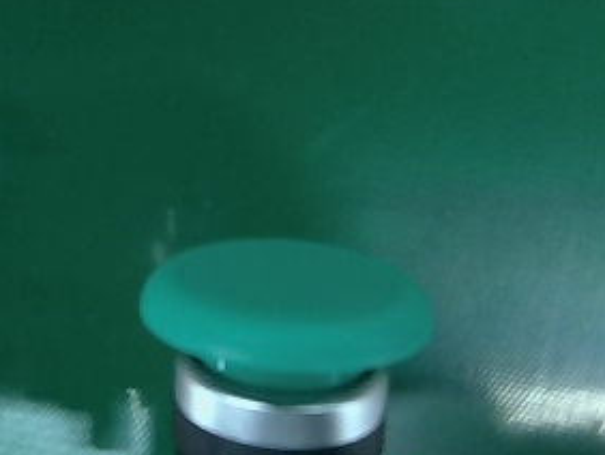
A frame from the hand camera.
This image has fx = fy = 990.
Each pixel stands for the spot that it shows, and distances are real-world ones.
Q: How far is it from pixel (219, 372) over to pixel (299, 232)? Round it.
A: 4 cm
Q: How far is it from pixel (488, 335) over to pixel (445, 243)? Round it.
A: 2 cm
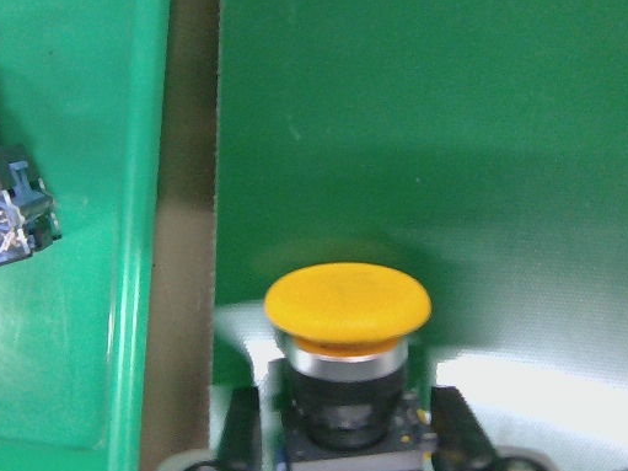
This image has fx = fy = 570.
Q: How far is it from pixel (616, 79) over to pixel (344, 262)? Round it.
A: 8 cm
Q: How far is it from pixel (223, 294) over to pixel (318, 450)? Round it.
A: 5 cm
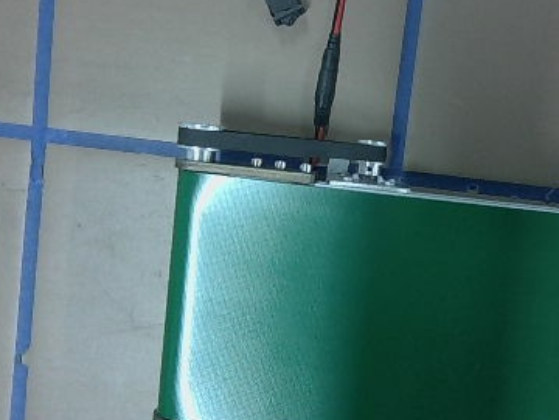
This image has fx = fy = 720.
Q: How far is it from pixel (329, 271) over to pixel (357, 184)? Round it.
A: 5 cm
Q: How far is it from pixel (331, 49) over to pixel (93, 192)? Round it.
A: 19 cm
